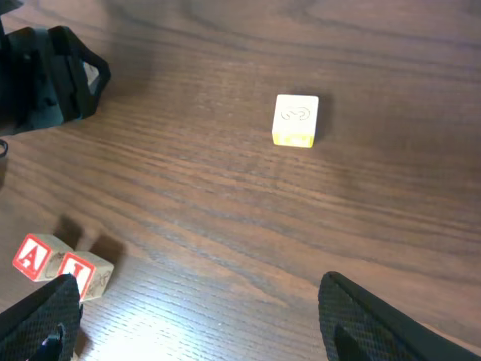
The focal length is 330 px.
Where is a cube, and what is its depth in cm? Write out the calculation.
Position in the image: (84, 265)
Edge pixels: (61, 266), (105, 285)
Apparent size = √((105 - 61)² + (285 - 266)²) = 48 px
Real size ≈ 3.8 cm
Depth = focal length · real size / apparent size = 330 · 3.8 / 48 = 26.1 cm
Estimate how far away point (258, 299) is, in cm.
24.2
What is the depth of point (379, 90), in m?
0.251
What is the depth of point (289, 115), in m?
0.236
